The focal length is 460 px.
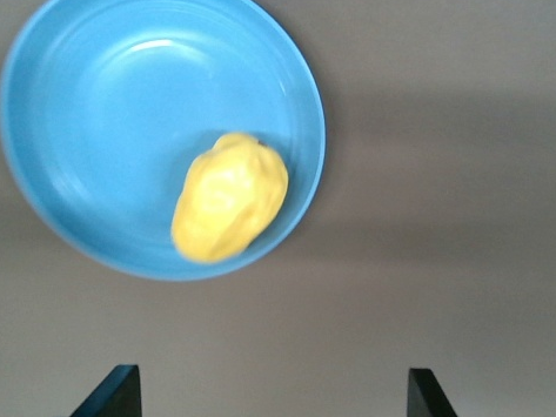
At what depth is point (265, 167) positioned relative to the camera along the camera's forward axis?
28.2 cm

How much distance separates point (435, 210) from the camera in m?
0.335

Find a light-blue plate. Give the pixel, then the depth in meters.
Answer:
[107, 105], 0.303 meters

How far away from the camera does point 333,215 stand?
1.101 feet

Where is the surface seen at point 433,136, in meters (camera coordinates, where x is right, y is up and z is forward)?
(0.110, 0.051, 0.314)

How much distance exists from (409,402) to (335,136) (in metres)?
0.204

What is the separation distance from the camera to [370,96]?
0.997ft

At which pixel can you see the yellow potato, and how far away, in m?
(229, 196), 0.276 m

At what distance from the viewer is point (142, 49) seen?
0.955 feet

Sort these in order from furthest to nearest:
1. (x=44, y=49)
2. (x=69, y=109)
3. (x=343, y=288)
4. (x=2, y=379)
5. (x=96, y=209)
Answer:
(x=2, y=379)
(x=343, y=288)
(x=96, y=209)
(x=69, y=109)
(x=44, y=49)

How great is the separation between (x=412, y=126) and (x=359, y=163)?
0.147ft

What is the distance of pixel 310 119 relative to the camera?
0.992ft

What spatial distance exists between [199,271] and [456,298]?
0.683 feet

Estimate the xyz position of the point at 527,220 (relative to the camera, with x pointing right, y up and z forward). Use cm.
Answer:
(19.3, -0.9, 33.8)

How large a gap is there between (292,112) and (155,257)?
14.2cm

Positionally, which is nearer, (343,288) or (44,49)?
(44,49)

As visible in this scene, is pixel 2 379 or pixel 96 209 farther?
pixel 2 379

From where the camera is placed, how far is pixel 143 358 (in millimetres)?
379

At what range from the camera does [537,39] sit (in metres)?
0.290
